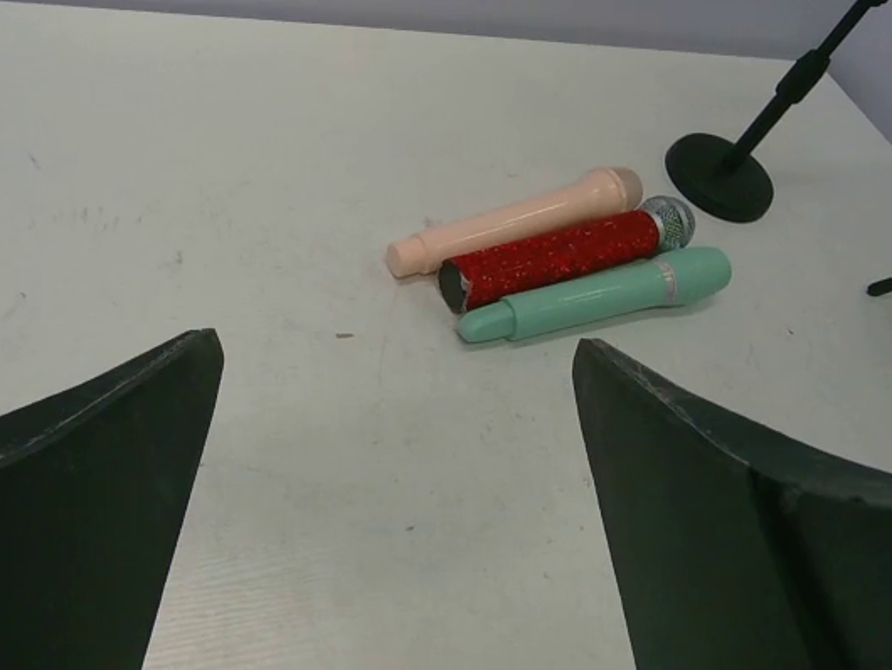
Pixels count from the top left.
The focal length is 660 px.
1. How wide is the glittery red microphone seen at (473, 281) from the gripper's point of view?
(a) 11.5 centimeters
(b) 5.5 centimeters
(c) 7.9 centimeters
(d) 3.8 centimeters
(d)
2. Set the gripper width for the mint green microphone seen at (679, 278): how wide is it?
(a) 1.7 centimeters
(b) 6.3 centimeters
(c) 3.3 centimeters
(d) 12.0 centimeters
(c)
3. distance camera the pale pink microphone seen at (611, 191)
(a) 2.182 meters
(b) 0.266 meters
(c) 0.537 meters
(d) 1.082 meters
(c)
